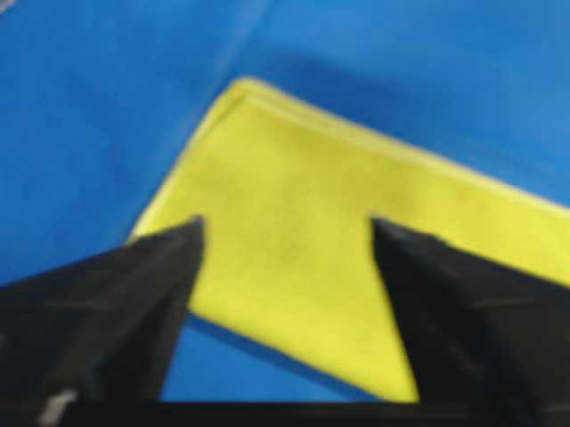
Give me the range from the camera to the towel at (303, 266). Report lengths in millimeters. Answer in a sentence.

In camera coordinates, the towel at (303, 266) has a depth of 303 millimetres.

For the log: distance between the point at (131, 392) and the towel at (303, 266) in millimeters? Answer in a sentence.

The actual distance between the point at (131, 392) and the towel at (303, 266) is close to 187 millimetres.

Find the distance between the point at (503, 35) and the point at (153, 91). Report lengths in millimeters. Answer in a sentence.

The vector from the point at (503, 35) to the point at (153, 91) has a length of 262 millimetres.

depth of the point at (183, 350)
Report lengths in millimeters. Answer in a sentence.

The point at (183, 350) has a depth from the camera of 277 millimetres.

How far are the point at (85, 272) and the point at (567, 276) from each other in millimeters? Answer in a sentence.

The estimated distance from the point at (567, 276) to the point at (85, 272) is 280 millimetres.

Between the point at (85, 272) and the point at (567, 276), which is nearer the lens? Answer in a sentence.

Comparing the point at (567, 276) with the point at (85, 272), the nearer to the camera is the point at (85, 272).

